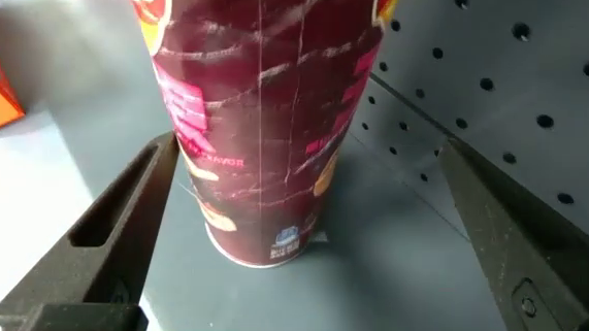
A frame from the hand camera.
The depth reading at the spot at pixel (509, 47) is 4.7 inches.
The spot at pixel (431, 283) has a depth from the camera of 7.9 inches.
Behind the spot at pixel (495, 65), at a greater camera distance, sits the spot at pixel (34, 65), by 6.1 inches.
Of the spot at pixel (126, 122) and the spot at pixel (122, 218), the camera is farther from the spot at pixel (126, 122).
